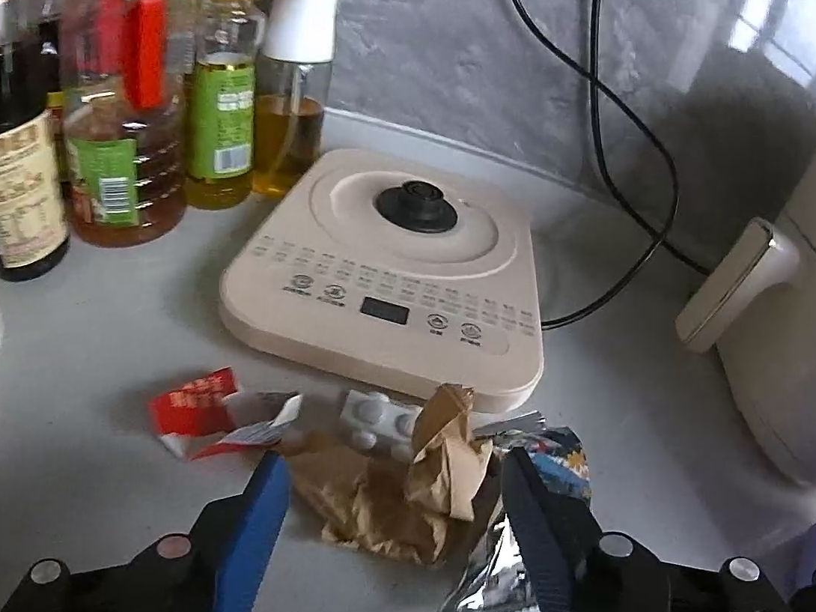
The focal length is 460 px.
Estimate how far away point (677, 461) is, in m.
0.235
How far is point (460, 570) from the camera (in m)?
0.171
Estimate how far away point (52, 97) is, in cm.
19.8
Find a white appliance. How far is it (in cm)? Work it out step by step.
Location: (391, 273)
Opposite edges: (255, 235), (538, 315)
Size in the image = sqrt((538 - 255)^2 + (315 - 235)^2) = 294 px
Actual size: about 16.7 cm
Depth = focal length * actual size / size in the image = 460 * 16.7 / 294 = 26.1 cm
